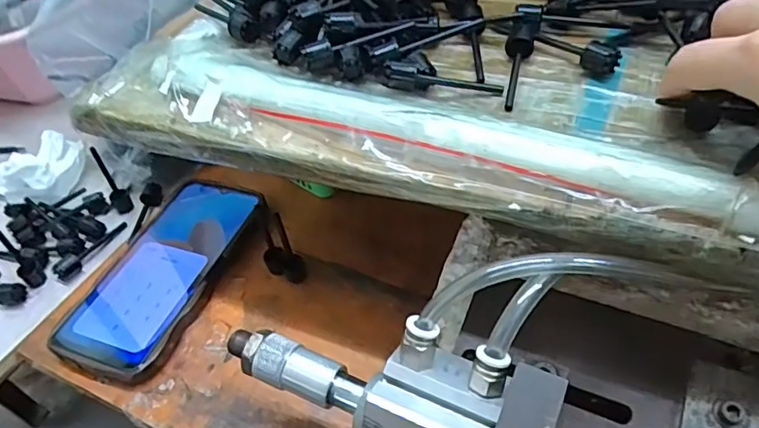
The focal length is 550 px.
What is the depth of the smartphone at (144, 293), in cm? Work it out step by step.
Edge pixels: (245, 190), (89, 371)
Physical span across the view ≈ 17.2 cm
Span in the image = √((245 - 89)² + (371 - 190)²) = 239 px
Depth = focal length × physical span / span in the image = 550 × 17.2 / 239 = 39.6 cm
